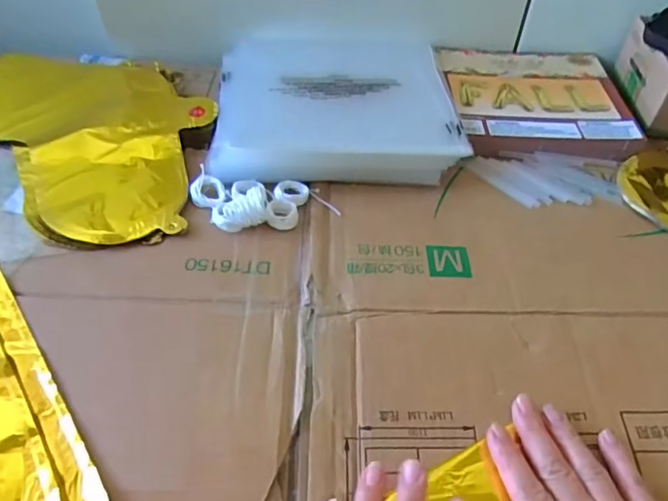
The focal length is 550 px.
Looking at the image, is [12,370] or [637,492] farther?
[12,370]

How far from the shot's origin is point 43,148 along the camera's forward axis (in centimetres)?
50.4

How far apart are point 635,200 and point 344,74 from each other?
313 millimetres

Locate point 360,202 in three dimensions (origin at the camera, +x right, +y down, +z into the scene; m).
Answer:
(0.024, -0.042, 0.477)

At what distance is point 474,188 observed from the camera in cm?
48.8

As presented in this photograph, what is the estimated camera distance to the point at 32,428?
13.22 inches

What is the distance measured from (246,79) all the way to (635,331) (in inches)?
16.71

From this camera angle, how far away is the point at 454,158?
47.4 centimetres

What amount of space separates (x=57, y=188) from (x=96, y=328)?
145 millimetres

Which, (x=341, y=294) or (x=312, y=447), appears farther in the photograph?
(x=341, y=294)

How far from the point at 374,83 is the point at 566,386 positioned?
349 millimetres

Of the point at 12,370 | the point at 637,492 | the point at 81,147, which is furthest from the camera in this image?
the point at 81,147

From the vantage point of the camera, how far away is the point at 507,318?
1.298 feet

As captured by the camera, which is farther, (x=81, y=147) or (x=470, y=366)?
(x=81, y=147)

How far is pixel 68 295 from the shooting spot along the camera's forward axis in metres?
0.403

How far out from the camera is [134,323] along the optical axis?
38.9cm

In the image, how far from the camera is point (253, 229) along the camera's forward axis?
1.482ft

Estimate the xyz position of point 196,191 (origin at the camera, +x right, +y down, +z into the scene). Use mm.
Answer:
(-117, -50, 471)

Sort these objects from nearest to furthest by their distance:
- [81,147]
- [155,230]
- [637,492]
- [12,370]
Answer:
[637,492] < [12,370] < [155,230] < [81,147]

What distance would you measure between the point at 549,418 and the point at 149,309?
28.1 centimetres

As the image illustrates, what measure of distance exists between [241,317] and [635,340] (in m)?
0.285

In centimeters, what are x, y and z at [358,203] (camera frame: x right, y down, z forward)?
(2.2, -4.1, 47.6)

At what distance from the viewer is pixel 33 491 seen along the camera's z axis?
1.012ft
